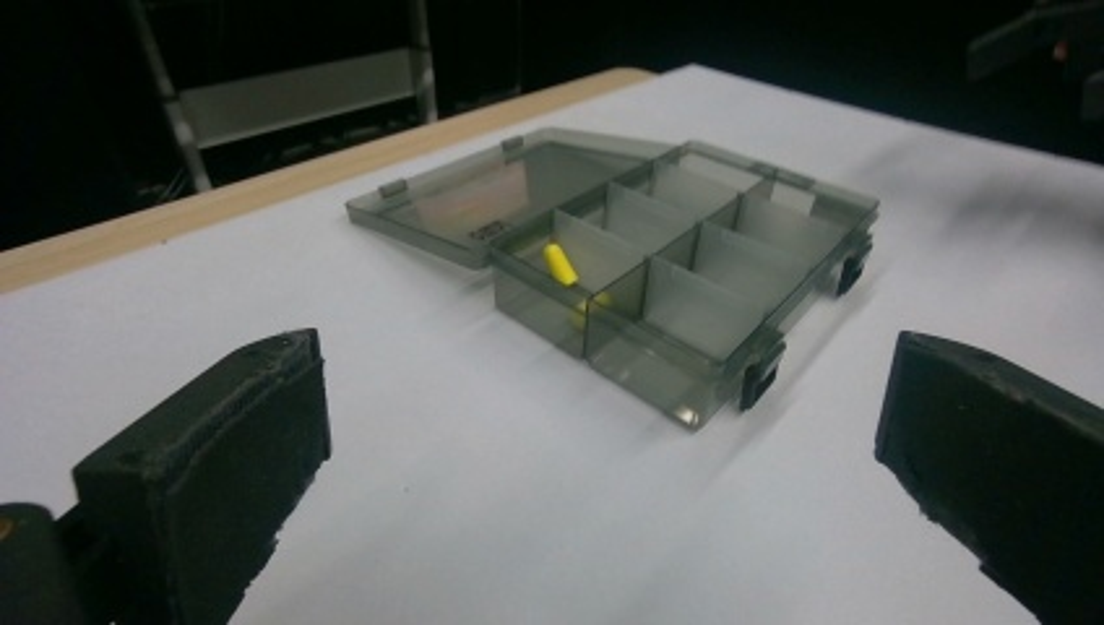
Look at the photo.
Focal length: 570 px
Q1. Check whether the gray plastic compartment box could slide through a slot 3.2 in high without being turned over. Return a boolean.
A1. True

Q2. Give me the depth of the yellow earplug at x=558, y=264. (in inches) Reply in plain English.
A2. Roughly 12.3 in.

